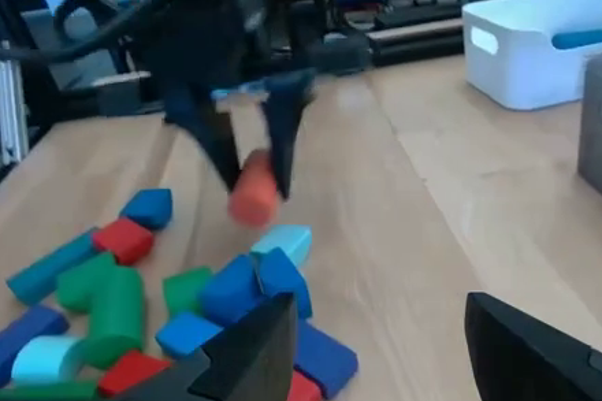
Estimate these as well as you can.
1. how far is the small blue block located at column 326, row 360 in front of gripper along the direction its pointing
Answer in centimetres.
9.5 cm
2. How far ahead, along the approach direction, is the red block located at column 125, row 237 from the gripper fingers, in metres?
0.207 m
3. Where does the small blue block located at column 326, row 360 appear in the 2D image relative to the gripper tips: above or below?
below
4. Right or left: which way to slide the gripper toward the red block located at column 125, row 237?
left
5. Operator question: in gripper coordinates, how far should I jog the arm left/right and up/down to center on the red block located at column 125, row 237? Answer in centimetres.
left 16.8 cm; down 6.2 cm
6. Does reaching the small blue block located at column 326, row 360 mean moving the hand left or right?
left
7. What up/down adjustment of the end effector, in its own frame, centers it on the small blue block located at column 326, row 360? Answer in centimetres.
down 8.7 cm
